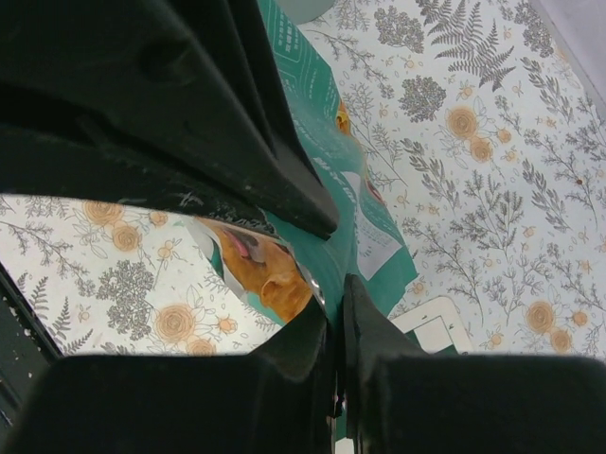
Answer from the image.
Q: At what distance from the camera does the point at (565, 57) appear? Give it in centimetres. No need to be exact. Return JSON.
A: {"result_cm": 52}
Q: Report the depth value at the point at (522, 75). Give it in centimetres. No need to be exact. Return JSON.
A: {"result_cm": 51}
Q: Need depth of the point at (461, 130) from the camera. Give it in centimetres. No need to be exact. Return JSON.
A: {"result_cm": 50}
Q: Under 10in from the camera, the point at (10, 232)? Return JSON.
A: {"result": false}
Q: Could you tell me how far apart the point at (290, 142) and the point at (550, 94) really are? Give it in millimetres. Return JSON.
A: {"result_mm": 529}
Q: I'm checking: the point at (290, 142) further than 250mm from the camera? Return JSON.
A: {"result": false}
